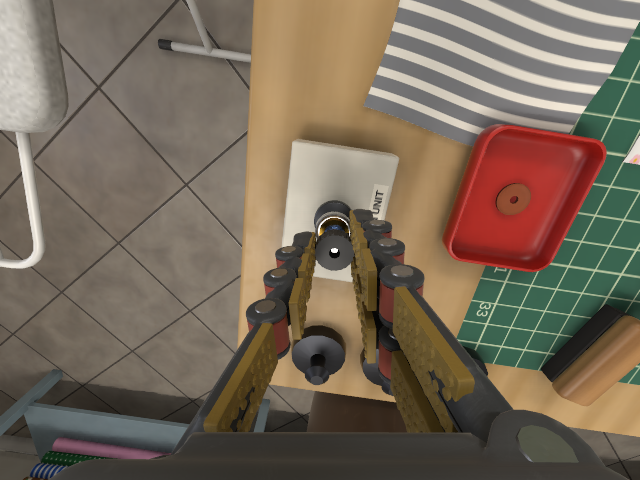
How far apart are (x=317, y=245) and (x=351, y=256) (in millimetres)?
21

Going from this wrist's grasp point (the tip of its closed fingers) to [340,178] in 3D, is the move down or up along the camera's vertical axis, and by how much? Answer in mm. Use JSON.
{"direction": "up", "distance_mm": 57}

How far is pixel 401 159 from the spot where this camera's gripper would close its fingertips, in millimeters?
123

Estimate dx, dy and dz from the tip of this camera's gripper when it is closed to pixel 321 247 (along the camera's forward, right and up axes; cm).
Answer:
(0.7, -0.7, 0.6)

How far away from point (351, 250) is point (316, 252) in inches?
0.82

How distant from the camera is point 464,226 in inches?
10.17

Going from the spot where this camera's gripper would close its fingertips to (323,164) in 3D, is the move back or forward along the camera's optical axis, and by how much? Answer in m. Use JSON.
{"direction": "forward", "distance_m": 0.052}

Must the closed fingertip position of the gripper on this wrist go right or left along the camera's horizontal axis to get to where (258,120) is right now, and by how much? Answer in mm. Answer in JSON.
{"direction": "left", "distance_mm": 57}

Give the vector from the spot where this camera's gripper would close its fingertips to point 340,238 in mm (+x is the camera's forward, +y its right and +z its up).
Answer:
(4, 4, 11)

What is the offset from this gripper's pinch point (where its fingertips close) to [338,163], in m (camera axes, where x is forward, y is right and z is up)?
(0.051, 0.006, 0.067)

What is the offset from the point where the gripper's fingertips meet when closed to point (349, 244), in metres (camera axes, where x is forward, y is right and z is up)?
(0.006, 0.010, 0.007)

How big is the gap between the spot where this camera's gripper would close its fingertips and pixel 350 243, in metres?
0.01

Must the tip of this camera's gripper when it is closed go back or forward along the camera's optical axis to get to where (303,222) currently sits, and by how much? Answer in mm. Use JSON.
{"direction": "forward", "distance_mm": 70}

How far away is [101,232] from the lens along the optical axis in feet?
3.97

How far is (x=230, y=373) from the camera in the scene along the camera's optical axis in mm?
82

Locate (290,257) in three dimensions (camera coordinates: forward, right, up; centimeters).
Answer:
(15.1, -1.5, -0.9)

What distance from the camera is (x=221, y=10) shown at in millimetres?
907

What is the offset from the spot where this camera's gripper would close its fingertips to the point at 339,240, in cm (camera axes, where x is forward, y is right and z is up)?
(0.5, 0.4, 1.0)

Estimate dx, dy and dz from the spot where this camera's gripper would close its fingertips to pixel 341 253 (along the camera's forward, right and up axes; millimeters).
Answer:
(8, 5, 2)

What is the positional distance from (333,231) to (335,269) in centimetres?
2.3
